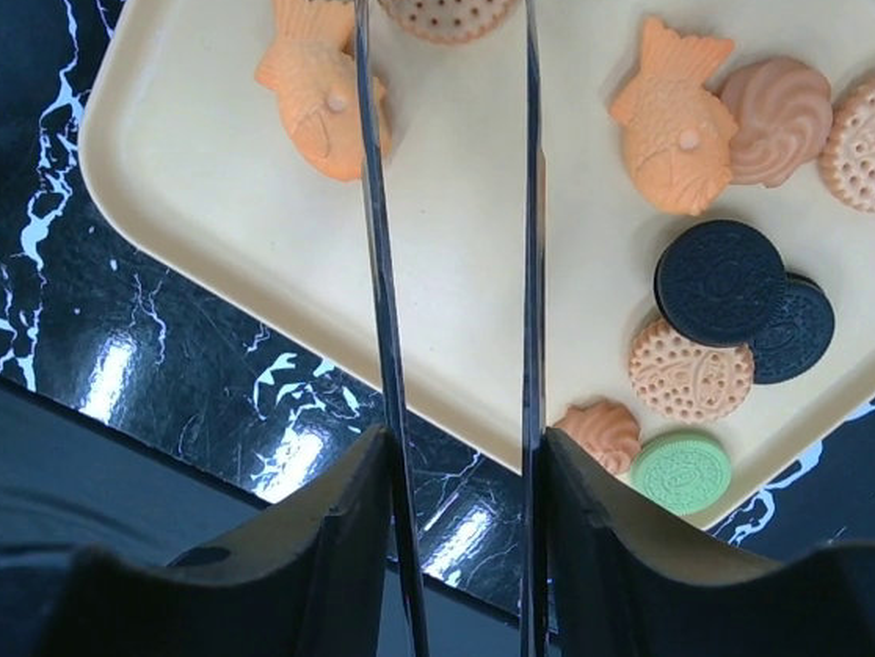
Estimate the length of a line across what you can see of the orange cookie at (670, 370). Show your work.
Actual size ~ 4.7 cm
Opposite edges: (630, 358), (747, 394)
Size in the image = sqrt((747 - 630)**2 + (394 - 358)**2) = 122 px
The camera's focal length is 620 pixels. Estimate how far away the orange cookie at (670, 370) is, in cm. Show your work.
Depth = focal length * actual size / size in the image = 620 * 4.7 / 122 = 23.9 cm
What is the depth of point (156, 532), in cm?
31.5
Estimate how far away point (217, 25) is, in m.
0.20
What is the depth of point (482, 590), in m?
0.34
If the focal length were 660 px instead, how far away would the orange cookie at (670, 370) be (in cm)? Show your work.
Depth = focal length * actual size / size in the image = 660 * 4.7 / 122 = 25.4 cm
